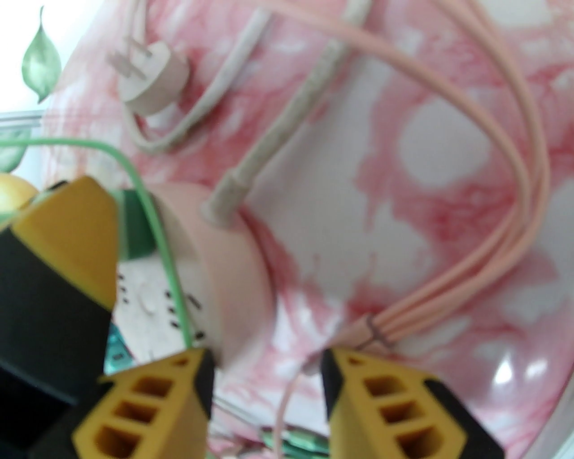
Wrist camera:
Input: the spot at (389, 404) or the spot at (215, 70) nearer to camera
Output: the spot at (389, 404)
Input: the spot at (129, 375) or the spot at (310, 23) nearer to camera
Output: the spot at (129, 375)
Input: Distance from the spot at (362, 184) to the spot at (129, 375)?
Output: around 86 mm
